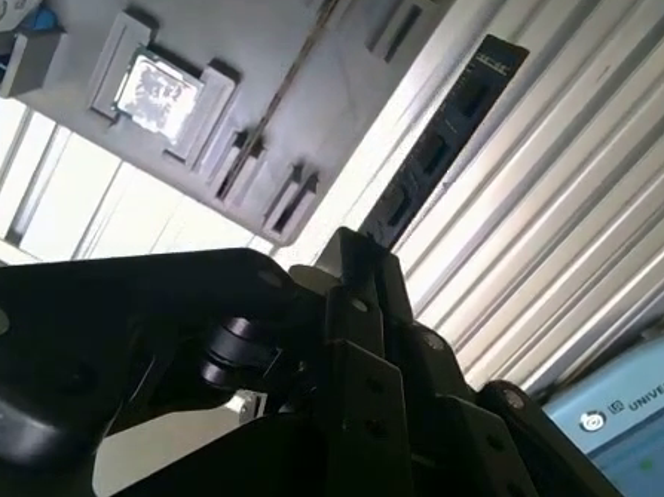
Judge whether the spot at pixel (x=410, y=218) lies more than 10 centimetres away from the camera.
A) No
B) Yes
B
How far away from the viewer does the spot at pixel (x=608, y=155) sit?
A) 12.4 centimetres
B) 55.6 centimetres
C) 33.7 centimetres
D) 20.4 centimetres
C
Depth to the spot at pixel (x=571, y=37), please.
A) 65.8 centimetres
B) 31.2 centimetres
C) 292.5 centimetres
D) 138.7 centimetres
B
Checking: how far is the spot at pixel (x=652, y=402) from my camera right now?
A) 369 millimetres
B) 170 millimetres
A
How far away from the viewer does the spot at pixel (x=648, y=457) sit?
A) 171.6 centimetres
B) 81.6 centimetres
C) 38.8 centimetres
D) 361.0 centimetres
C
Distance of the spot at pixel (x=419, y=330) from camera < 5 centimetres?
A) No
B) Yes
A
